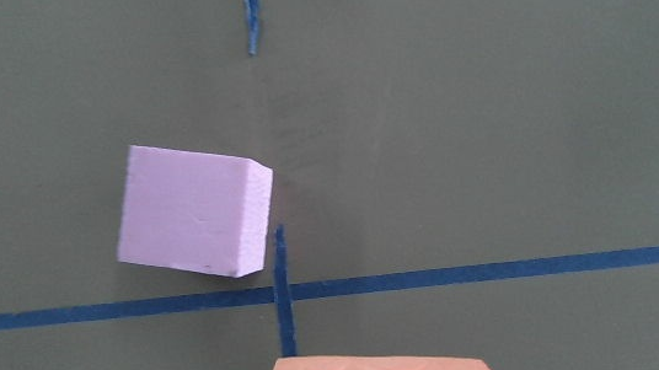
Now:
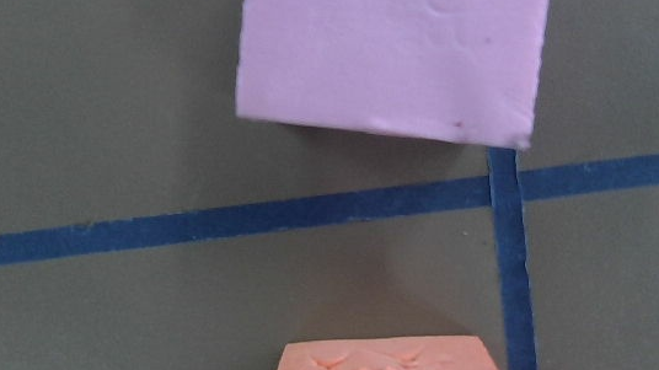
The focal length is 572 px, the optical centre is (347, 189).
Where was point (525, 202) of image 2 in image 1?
[293, 301]
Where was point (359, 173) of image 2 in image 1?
[206, 284]
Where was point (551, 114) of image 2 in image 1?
[306, 254]
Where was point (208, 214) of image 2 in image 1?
[128, 304]
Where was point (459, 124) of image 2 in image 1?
[208, 266]
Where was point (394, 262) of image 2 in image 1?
[223, 332]
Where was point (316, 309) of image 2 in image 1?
[182, 357]
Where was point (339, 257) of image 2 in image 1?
[195, 329]
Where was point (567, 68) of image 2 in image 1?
[314, 230]
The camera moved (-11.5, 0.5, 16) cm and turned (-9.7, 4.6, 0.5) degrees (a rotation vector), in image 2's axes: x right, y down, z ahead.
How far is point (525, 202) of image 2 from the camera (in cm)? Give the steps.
In image 1: (293, 301)
Lens distortion: small
With the camera's turn undone = (293, 301) rotated by (9.7, -4.6, -0.5) degrees = (248, 204)
Parallax in x = 248 - 525 = -277 px
Pixels from centre = 248 - 347 = -99 px
Depth = (focal length * move right - pixels from centre * move ahead) / parallax = (572 * (-11.5) - (-99) * 16) / (-277) = (-6578 - (-1584)) / (-277) = -4994 / (-277) = 18.0 cm
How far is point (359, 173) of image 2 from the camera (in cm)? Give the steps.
In image 1: (206, 284)
Lens distortion: small
With the camera's turn undone = (206, 284) rotated by (9.7, -4.6, -0.5) degrees = (159, 189)
Parallax in x = 159 - 359 = -200 px
Pixels from centre = 159 - 347 = -188 px
Depth = (focal length * move right - pixels from centre * move ahead) / parallax = (572 * (-11.5) - (-188) * 16) / (-200) = (-6578 - (-3008)) / (-200) = -3570 / (-200) = 17.9 cm
